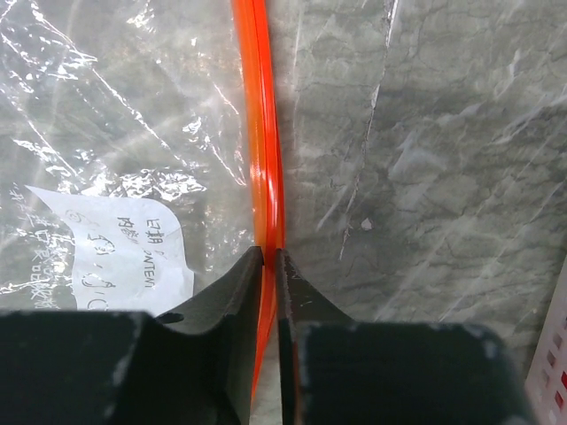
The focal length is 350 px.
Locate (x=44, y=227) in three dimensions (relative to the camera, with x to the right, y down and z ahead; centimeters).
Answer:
(-11.3, 0.6, 16.3)

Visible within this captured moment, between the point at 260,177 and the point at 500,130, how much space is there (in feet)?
0.35

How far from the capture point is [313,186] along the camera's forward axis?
157mm

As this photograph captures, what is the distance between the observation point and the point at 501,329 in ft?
0.59

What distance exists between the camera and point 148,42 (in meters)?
0.14

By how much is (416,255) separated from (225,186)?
0.10 meters

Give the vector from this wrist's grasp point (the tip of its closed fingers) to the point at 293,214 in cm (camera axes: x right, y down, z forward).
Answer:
(1.1, -1.8, 1.1)

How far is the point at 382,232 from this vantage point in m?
0.16

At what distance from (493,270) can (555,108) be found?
77 mm

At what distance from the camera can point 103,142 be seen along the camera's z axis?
5.95 inches

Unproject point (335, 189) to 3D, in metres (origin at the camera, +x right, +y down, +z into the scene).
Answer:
(0.024, -0.011, 0.157)

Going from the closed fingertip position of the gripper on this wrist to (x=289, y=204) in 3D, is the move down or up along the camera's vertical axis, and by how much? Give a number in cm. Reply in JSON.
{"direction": "up", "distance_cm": 2.3}

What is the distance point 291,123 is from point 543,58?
4.17 inches

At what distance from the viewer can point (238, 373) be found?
8.8 centimetres

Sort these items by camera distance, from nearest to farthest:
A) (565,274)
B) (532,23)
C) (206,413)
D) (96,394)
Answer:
(96,394) → (206,413) → (532,23) → (565,274)

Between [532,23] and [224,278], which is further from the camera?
[532,23]

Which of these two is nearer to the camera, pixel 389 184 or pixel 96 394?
pixel 96 394

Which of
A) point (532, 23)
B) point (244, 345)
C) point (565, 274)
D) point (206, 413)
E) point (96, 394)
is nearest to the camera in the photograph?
point (96, 394)

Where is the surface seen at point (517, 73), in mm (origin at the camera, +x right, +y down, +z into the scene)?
(98, -58, 142)

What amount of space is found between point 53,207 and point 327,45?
142mm

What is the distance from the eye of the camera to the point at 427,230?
163mm

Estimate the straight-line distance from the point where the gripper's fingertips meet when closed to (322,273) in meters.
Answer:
0.04

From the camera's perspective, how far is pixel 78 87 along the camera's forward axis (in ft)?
0.47

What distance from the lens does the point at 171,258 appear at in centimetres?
16.8

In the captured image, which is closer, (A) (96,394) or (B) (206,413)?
(A) (96,394)

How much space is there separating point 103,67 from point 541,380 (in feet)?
0.81

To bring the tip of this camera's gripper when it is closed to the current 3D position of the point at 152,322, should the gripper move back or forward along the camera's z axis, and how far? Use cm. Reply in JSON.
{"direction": "back", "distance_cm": 11.0}
